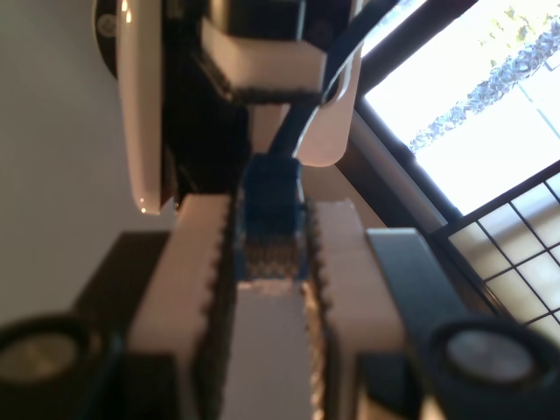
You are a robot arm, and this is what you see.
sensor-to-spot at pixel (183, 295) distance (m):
0.083
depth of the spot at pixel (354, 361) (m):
0.072
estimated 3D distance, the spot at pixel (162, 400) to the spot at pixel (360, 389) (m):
0.025
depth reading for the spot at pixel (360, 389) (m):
0.068
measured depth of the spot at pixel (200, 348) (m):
0.074
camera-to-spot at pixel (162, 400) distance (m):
0.066
